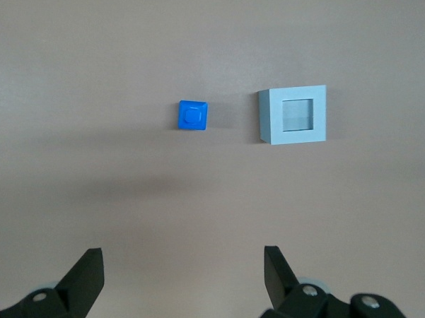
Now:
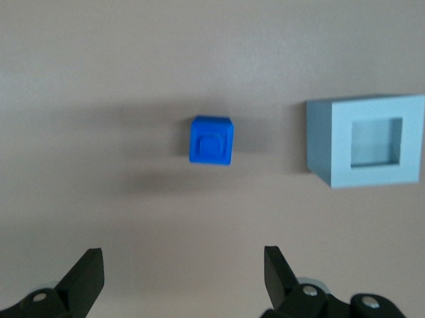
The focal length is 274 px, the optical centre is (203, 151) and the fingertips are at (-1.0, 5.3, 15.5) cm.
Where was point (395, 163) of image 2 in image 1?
[311, 129]
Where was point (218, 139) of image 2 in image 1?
[198, 111]
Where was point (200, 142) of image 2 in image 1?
[186, 113]
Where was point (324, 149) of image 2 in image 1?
[267, 121]
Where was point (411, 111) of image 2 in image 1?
[318, 95]
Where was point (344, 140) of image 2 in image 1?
[277, 113]
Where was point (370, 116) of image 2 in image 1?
[293, 98]
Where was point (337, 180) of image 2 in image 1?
[275, 140]
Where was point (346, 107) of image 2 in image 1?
[278, 91]
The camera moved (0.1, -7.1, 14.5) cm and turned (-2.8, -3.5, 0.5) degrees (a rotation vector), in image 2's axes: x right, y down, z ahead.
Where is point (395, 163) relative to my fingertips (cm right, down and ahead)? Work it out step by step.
Same point in image 1: (311, 129)
Lens distortion: small
Without the rotation = (311, 129) rotated by (2.8, 3.5, -0.5) degrees = (331, 114)
Disparity in x = 331 − 395 = -64 px
Pixels from centre = 331 − 203 = 128 px
Depth = (focal length × move right − pixels from centre × move ahead) ÷ disparity = (274 × 0.1 − 128 × 14.5) ÷ (-64) = (27.4 − 1856) ÷ (-64) = -1828.6 ÷ (-64) = 28.6 cm
Right of the camera ≈ 20.4 cm
Down from the camera ≈ 1.3 cm
From the fingertips = (right, down, depth) − fingertips = (20.4, 1.3, 28.6) − (-1.0, 5.3, 15.5) = (21.4, -4.0, 13.1) cm
Would closing now pinch that exact spot? no
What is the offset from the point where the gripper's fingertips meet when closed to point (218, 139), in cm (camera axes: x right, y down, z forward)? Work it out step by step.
Same point in image 1: (198, 111)
Lens distortion: small
Without the rotation = (198, 111) rotated by (2.8, 3.5, -0.5) degrees = (214, 97)
Disparity in y = 97 − 139 = -42 px
Pixels from centre = 97 − 151 = -54 px
Depth = (focal length × move down − pixels from centre × move ahead) ÷ disparity = (274 × (-7.1) − (-54) × 14.5) ÷ (-42) = (-1945.4 − (-783)) ÷ (-42) = -1162.4 ÷ (-42) = 27.7 cm
Right of the camera = (x − centre x) × depth ÷ focal length = (218 − 203) × 27.7 ÷ 274 = 1.5 cm
Down from the camera = (y − centre y) × depth ÷ focal length = (139 − 151) × 27.7 ÷ 274 = -1.2 cm
From the fingertips = (right, down, depth) − fingertips = (1.5, -1.2, 27.7) − (-1.0, 5.3, 15.5) = (2.5, -6.5, 12.2) cm
Would closing now pinch that exact spot? no
